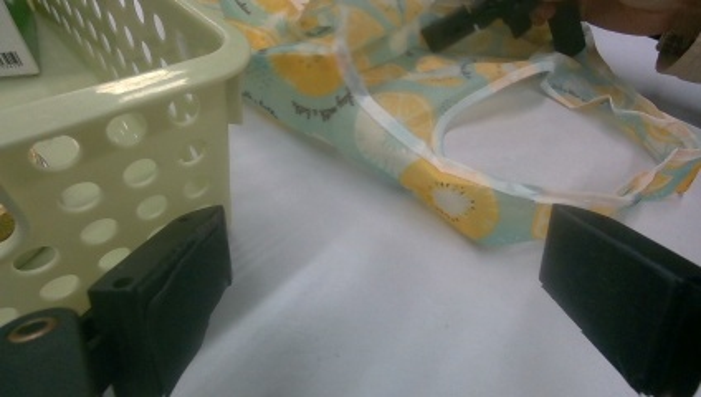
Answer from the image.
[request] What distance separates the surface at (412, 50) from the camera (cm)? Digits only.
[reply] 28.2
[request] What distance separates the surface at (510, 272) from the camera (cm)? Digits only.
[reply] 16.2
[request] What distance separates the surface at (114, 28) from the camera (cm)? Digits only.
[reply] 15.2
[request] What distance separates the surface at (658, 81) from the camera (cm)? Digits only.
[reply] 35.3
[request] What distance separates the surface at (207, 75) from the camera (cm)? Digits only.
[reply] 8.4
[request] What distance separates the surface at (316, 119) from the camera (cm)? Digits only.
[reply] 18.8
[request] Measure the surface at (658, 81) to the surface at (114, 28), straight line. (in cm) Digits only.
[reply] 45.7
